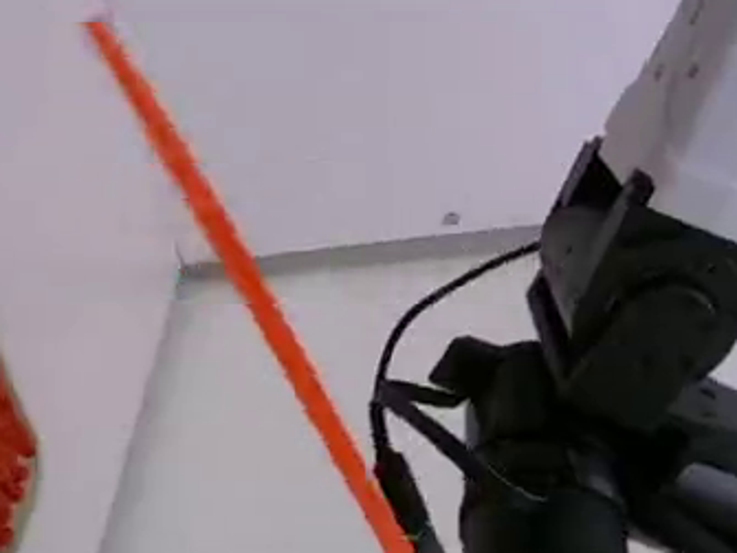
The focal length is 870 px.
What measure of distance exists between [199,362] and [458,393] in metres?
0.539

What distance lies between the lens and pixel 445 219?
0.936 m

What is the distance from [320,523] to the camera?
68.8 centimetres

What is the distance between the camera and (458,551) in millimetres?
653

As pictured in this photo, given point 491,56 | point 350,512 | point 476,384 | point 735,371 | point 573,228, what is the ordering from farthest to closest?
point 491,56
point 735,371
point 350,512
point 476,384
point 573,228

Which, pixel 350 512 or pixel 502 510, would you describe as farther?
pixel 350 512

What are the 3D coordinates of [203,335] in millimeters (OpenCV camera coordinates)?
(-170, 61, 886)

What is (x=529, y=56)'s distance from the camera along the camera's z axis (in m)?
0.827

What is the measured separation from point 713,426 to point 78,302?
1.582 ft

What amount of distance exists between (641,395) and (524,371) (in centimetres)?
4.8

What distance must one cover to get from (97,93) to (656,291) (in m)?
0.582

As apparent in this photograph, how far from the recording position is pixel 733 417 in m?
0.336

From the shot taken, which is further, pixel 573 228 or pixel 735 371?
pixel 735 371

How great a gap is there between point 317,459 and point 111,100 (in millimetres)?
370

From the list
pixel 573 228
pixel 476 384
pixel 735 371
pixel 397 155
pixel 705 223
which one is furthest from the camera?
pixel 397 155

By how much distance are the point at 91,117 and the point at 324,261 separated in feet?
1.065

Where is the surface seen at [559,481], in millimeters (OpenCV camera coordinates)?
(64, 69, 297)

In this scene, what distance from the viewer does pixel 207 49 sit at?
0.807 metres

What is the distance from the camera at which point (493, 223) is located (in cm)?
94.2

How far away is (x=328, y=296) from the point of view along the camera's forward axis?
0.927m

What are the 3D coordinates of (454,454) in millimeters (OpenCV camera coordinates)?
(31, 66, 324)

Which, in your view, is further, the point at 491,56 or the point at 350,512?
the point at 491,56

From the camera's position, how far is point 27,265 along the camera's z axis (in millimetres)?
572
